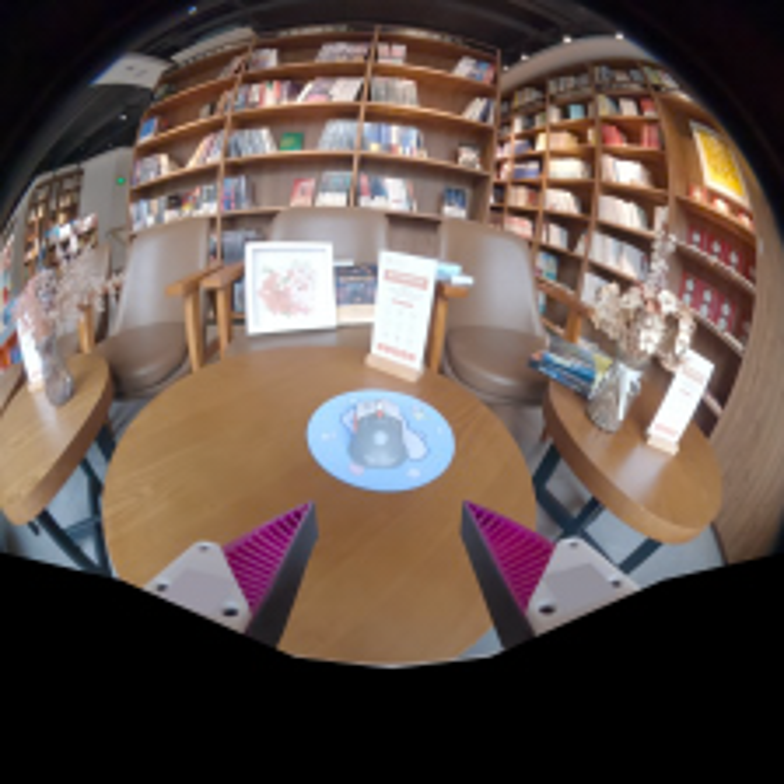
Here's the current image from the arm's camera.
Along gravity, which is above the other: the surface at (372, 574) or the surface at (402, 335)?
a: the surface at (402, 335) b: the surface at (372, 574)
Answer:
a: the surface at (402, 335)
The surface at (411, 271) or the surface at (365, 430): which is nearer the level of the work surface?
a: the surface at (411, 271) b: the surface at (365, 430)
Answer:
b: the surface at (365, 430)
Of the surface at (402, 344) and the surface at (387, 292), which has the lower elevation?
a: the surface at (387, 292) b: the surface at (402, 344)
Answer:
b: the surface at (402, 344)
